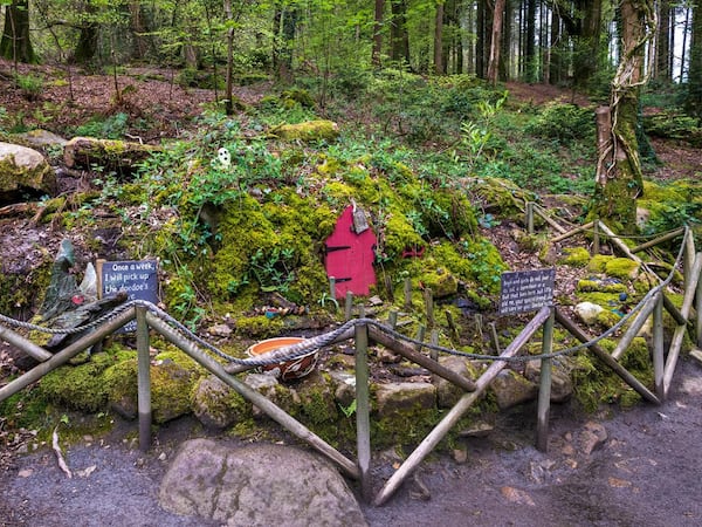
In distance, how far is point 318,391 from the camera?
13.2ft

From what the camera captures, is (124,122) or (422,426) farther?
(124,122)

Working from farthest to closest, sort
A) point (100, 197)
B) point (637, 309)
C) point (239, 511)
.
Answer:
point (100, 197) > point (637, 309) > point (239, 511)

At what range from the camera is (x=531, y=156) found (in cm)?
1339

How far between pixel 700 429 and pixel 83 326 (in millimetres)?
5567

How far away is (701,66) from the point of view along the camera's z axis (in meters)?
16.5

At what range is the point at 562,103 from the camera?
682 inches

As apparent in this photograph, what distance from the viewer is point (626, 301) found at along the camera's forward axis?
6.67 m

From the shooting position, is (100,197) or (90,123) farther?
(90,123)

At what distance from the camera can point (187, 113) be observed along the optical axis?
11.5 metres

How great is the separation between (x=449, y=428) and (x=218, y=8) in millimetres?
10267

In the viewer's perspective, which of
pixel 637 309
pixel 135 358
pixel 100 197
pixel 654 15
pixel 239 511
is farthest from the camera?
pixel 654 15

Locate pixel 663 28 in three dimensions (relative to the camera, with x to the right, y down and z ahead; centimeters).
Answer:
(1438, -1085, 2504)

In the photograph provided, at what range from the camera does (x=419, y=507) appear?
11.9 feet

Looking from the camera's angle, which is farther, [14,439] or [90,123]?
[90,123]

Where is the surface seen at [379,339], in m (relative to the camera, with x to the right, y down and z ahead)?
(0.19, 0.52, 3.54)

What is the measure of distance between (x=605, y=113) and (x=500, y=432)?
698cm

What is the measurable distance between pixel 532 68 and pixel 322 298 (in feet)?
78.9

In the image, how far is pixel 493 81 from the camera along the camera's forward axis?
18.3 metres

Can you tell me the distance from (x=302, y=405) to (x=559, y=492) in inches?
81.8

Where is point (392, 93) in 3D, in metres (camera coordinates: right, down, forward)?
(1.12, -4.71, 14.35)

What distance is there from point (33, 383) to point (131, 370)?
78cm

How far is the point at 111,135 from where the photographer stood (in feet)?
29.0
